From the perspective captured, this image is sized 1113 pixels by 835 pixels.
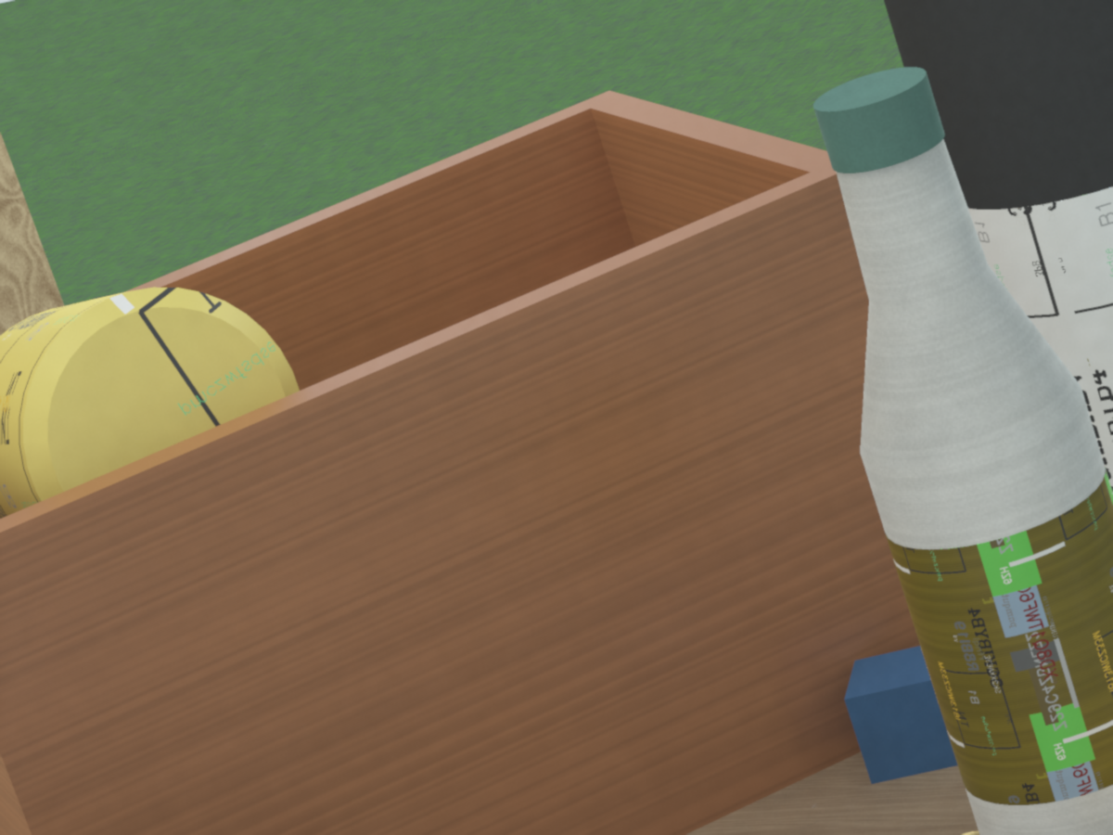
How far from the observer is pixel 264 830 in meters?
1.249

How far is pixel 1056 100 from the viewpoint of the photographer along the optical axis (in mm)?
1226

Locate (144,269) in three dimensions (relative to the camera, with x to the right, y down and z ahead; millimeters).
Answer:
(-488, -175, 5153)

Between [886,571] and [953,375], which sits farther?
[886,571]

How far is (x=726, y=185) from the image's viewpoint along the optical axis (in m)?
1.360

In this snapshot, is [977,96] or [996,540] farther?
[977,96]

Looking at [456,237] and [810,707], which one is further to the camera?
[456,237]

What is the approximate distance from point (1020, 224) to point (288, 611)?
23.6cm

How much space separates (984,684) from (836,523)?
0.172 m

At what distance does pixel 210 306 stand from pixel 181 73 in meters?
4.935

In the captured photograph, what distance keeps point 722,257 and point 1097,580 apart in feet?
0.628

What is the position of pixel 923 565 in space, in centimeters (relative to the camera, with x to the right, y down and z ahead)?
(9.5, 3.8, 113.0)

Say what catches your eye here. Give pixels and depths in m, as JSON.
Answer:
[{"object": "bottle", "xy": [978, 477], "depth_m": 1.112}]

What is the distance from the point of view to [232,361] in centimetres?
126.2

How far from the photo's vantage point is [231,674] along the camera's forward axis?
123.7cm

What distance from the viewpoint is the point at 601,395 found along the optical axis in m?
1.264

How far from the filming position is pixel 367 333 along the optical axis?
1.435 metres

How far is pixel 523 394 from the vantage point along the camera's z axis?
4.119ft
